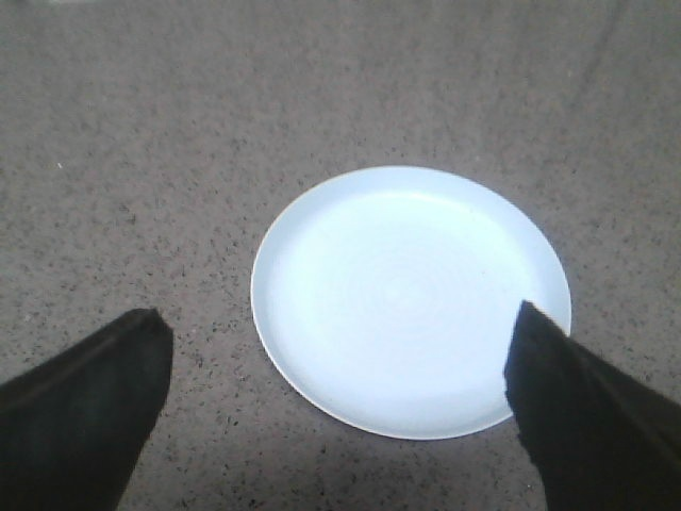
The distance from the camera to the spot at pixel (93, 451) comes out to 0.08 meters.
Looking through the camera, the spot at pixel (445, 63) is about 0.47 meters away.
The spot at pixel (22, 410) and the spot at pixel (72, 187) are 0.34 meters apart.
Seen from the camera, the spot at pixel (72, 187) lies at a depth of 0.37 meters.
